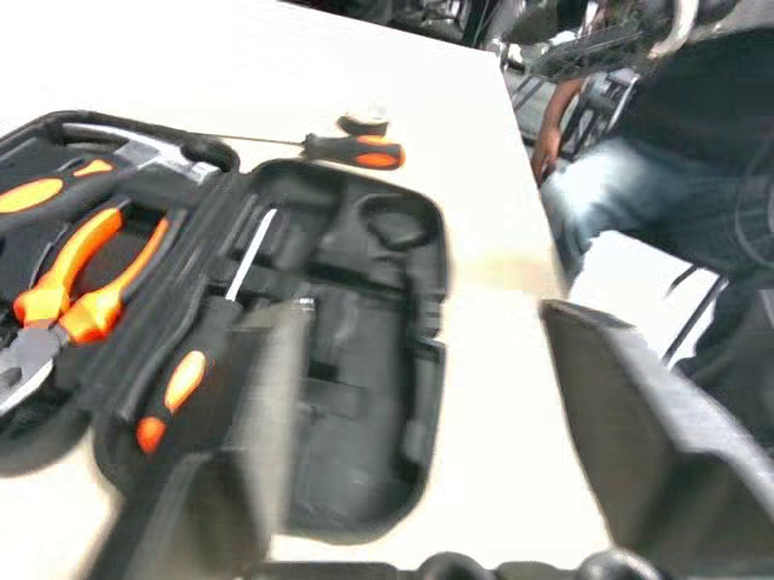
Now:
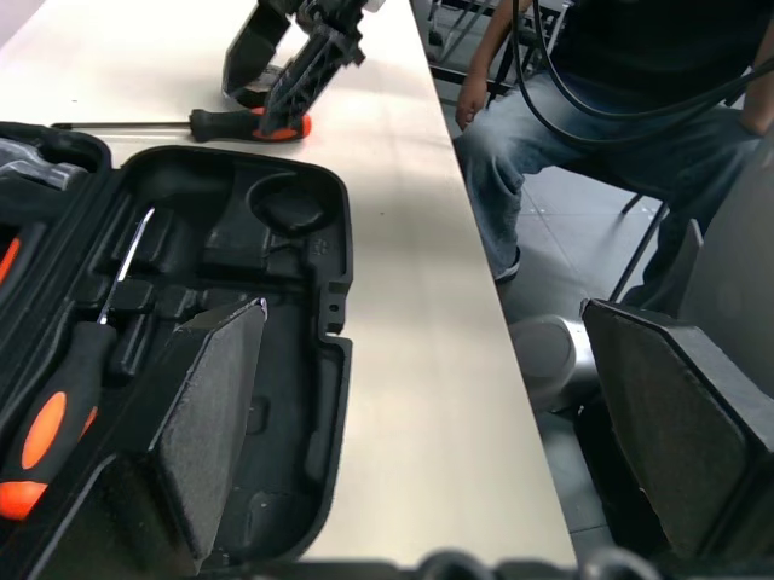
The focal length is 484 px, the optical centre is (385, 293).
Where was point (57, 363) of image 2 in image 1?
[191, 327]
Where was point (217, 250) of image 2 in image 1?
[327, 253]
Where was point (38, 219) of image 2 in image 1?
[180, 206]
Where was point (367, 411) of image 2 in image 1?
[452, 414]
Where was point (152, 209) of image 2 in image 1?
[274, 210]
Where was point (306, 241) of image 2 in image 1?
[407, 254]
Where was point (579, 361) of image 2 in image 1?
hidden
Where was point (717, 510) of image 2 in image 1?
on the gripper
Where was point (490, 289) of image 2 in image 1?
hidden
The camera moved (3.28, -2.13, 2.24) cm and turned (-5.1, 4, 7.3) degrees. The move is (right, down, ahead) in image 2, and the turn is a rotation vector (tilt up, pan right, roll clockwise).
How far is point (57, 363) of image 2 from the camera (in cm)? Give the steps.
In image 1: (191, 327)
Lens distortion: small
Corrected for the turn = (191, 327) rotated by (5.1, -4, -7.3) degrees = (155, 312)
Disparity in x = 155 - 57 = 98 px
Pixels from centre = 155 - 385 = -230 px
Depth = (focal length * move right - pixels from centre * move ahead) / disparity = (484 * 3.28 - (-230) * 2.24) / 98 = (1587.52 - (-515.2)) / 98 = 2102.72 / 98 = 21.5 cm
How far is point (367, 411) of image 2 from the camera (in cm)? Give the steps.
In image 1: (452, 414)
Lens distortion: small
Corrected for the turn = (452, 414) rotated by (5.1, -4, -7.3) degrees = (429, 361)
Disparity in x = 429 - 367 = 62 px
Pixels from centre = 429 - 385 = 44 px
Depth = (focal length * move right - pixels from centre * move ahead) / disparity = (484 * 3.28 - 44 * 2.24) / 62 = (1587.52 - 98.56) / 62 = 1488.96 / 62 = 24.0 cm
